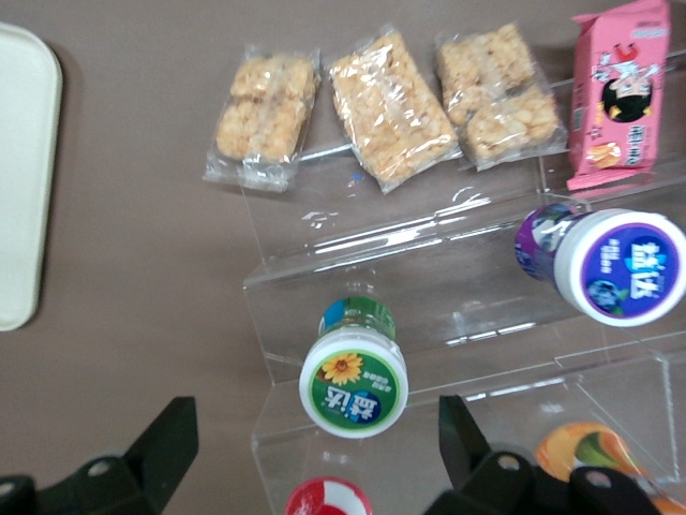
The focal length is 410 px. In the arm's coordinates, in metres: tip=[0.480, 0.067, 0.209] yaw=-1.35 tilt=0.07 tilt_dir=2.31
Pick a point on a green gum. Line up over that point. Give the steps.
Green gum: at (354, 381)
Where the gripper would land: (334, 350)
Error right in the image ≈ 0.010 m
Error up in the image ≈ -0.016 m
Image right, in the arm's axes = (cos(yaw), sin(yaw)) = (cos(-1.35), sin(-1.35)) = (0.219, -0.976)
Image up, in the arm's axes = (-sin(yaw), cos(yaw)) = (0.976, 0.219)
Move = error right × image right + error up × image up = 0.010 × (0.219, -0.976) + (-0.016) × (0.976, 0.219) = (-0.013, -0.013) m
Target = tip + move = (0.480, 0.067) + (-0.013, -0.013) = (0.467, 0.054) m
Distance to move = √((-0.013)² + (-0.013)²) = 0.018 m
Lined up already (within 0.02 m)? 0.018 < 0.02, so yes
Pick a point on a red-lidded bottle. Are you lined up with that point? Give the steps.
Red-lidded bottle: at (329, 500)
Where the gripper would land: (334, 350)
Error right in the image ≈ -0.005 m
Error up in the image ≈ -0.086 m
Image right, in the arm's axes = (cos(yaw), sin(yaw)) = (cos(-1.35), sin(-1.35)) = (0.219, -0.976)
Image up, in the arm's axes = (-sin(yaw), cos(yaw)) = (0.976, 0.219)
Move = error right × image right + error up × image up = -0.005 × (0.219, -0.976) + (-0.086) × (0.976, 0.219) = (-0.085, -0.014) m
Target = tip + move = (0.480, 0.067) + (-0.085, -0.014) = (0.395, 0.053) m
Distance to move = √((-0.085)² + (-0.014)²) = 0.086 m
Lined up (within 0.02 m)? 0.086 ≥ 0.02, so no
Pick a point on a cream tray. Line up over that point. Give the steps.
Cream tray: at (21, 172)
Where the gripper would land: (334, 350)
Error right in the image ≈ -0.292 m
Error up in the image ≈ 0.099 m
Image right, in the arm's axes = (cos(yaw), sin(yaw)) = (cos(-1.35), sin(-1.35)) = (0.219, -0.976)
Image up, in the arm's axes = (-sin(yaw), cos(yaw)) = (0.976, 0.219)
Move = error right × image right + error up × image up = -0.292 × (0.219, -0.976) + 0.099 × (0.976, 0.219) = (0.033, 0.307) m
Target = tip + move = (0.480, 0.067) + (0.033, 0.307) = (0.513, 0.374) m
Distance to move = √(0.033² + 0.307²) = 0.309 m
Lined up already (within 0.02 m)? 0.309 ≥ 0.02, so no
